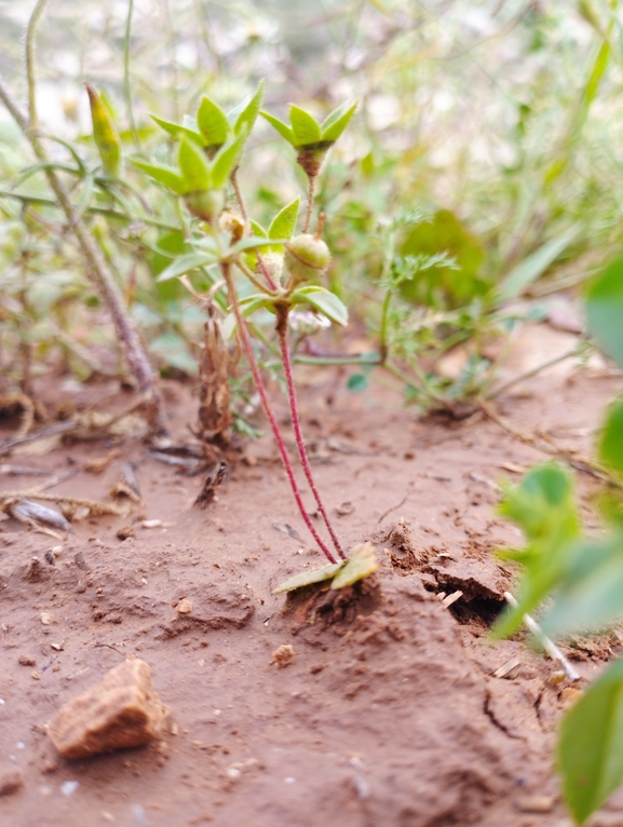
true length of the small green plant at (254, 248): 50 mm
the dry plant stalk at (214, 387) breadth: 4 mm
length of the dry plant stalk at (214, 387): 21 mm
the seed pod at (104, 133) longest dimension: 14 mm
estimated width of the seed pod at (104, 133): 4 mm
